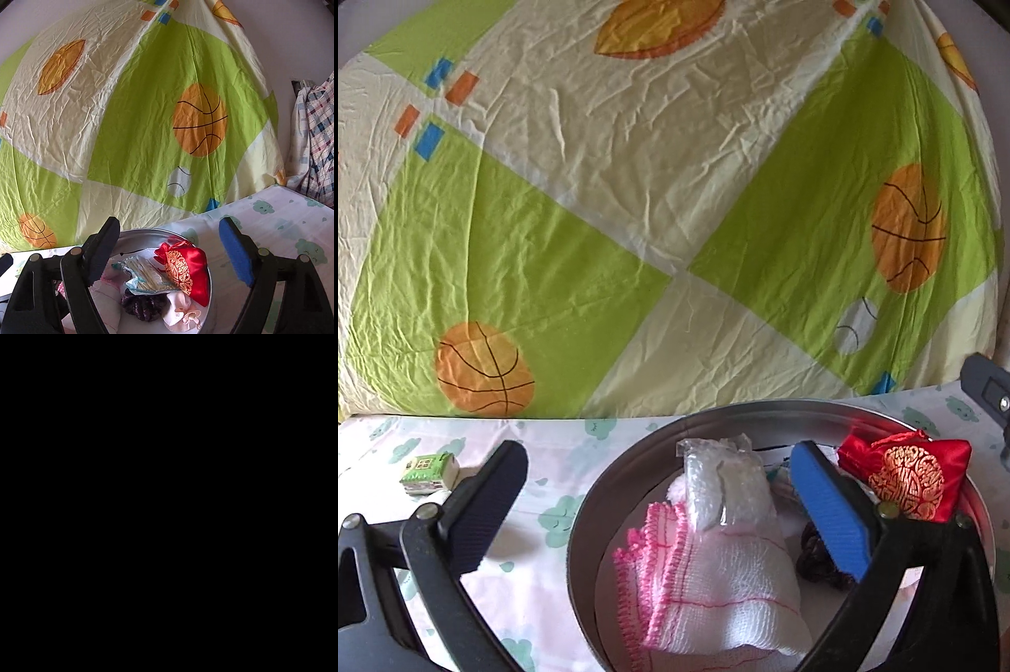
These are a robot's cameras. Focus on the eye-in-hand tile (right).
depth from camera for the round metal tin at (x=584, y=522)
16.4 cm
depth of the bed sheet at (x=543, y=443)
33.6 cm
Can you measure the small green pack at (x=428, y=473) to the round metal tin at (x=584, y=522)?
22.0 cm
